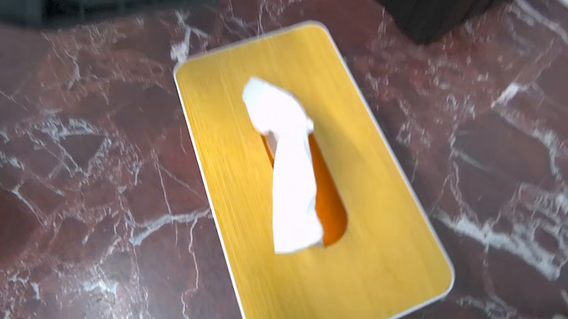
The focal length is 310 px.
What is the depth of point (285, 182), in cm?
15.4
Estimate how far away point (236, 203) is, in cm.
20.4
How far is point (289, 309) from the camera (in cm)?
18.2
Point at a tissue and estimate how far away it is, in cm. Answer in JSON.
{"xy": [279, 118], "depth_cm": 16.4}
